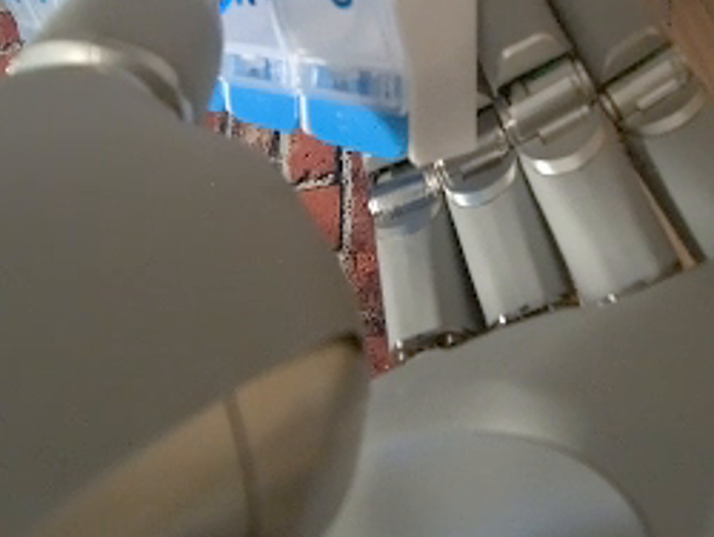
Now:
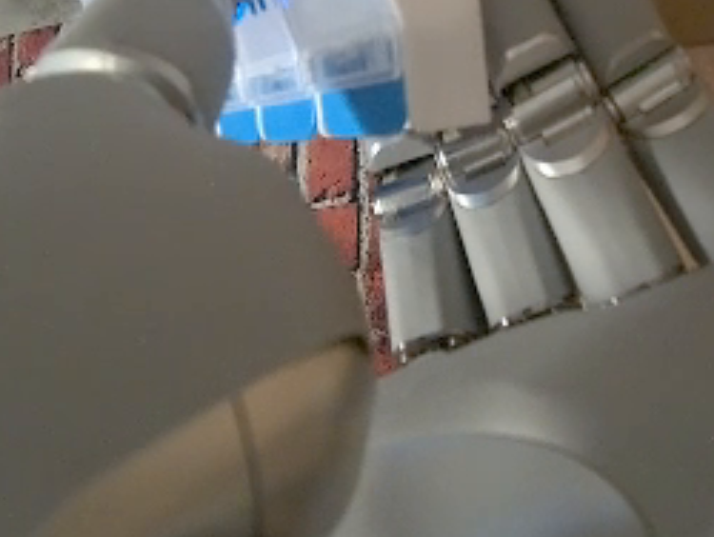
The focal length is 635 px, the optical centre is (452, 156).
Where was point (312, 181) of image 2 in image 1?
[295, 162]
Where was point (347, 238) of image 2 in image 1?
[330, 220]
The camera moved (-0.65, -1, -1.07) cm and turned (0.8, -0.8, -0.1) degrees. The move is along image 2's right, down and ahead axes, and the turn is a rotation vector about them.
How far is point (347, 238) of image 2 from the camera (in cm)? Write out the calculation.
In image 1: (330, 220)
Lens distortion: small
Without the rotation = (330, 220) rotated by (-0.8, 0.8, 0.1) degrees = (339, 229)
Disparity in y = 229 - 238 = -9 px, too small to triangulate
Estimated depth ≈ 64.1 cm
